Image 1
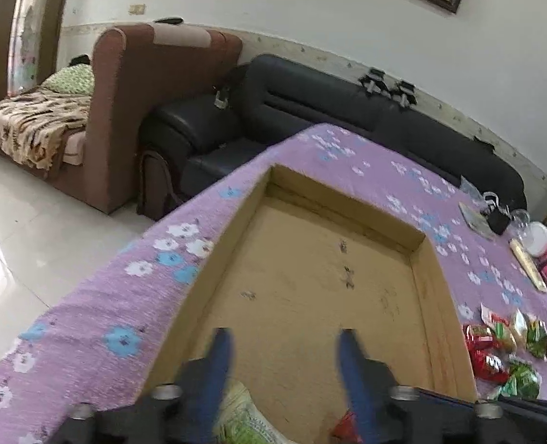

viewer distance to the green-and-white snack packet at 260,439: 114 mm
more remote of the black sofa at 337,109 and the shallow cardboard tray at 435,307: the black sofa
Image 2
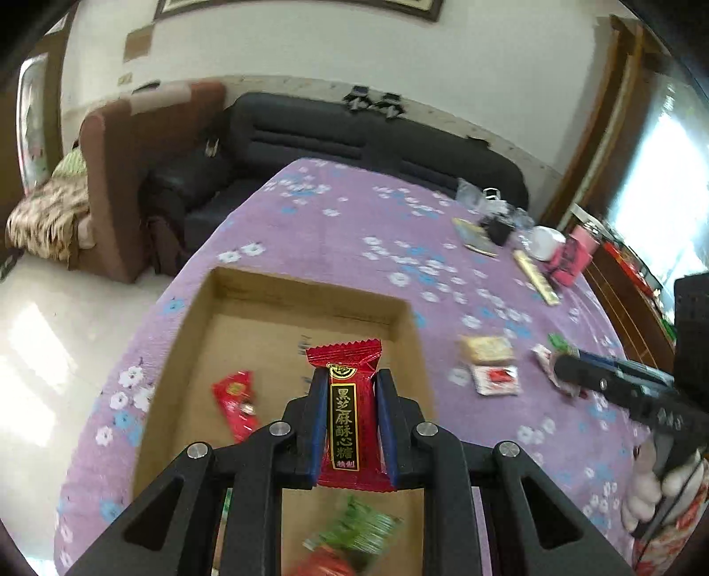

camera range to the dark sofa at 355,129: 1198 mm
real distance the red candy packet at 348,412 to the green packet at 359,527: 101 mm
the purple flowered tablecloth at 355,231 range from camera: 419 mm
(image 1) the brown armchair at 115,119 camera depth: 1061 mm
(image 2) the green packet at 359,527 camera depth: 128 mm
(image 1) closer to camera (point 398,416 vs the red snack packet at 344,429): point 398,416
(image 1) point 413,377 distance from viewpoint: 190 mm
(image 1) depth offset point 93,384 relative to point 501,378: -78 mm
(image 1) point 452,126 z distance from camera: 1488 mm
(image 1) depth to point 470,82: 1329 mm
